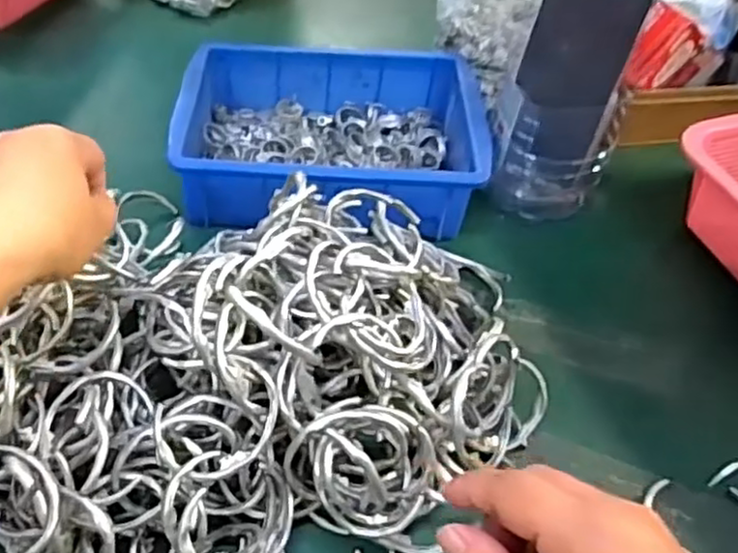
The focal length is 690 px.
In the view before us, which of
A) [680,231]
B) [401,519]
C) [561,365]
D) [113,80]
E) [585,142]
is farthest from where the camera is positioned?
[113,80]

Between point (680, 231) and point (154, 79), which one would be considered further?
point (154, 79)

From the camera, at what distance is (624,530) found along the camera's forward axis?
266 millimetres

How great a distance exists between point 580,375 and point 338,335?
0.197m

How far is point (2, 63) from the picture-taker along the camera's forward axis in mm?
682

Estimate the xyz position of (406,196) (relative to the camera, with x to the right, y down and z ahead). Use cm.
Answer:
(2.6, -6.1, 53.1)

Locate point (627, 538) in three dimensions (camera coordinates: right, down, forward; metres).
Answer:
(0.089, 0.092, 0.263)

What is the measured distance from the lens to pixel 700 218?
571 millimetres

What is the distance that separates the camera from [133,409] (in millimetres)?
375

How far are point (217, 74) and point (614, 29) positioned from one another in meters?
0.326

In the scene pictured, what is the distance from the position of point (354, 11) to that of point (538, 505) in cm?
73.6

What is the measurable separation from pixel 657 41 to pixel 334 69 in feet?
0.871

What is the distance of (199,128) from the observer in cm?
57.3

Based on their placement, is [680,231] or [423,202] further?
[680,231]

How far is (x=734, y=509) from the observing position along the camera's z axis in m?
0.439

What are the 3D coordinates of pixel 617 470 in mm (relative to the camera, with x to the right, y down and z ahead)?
(147, 117, 449)

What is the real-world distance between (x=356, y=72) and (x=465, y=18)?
0.346 ft

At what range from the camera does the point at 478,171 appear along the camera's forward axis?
520 millimetres

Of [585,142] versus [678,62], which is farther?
[678,62]

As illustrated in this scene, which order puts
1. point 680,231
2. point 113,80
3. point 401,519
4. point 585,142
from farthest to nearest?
point 113,80, point 680,231, point 585,142, point 401,519

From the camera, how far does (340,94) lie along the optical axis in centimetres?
63.4

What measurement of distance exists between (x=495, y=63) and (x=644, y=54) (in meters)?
0.118

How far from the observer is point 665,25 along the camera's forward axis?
59.9cm
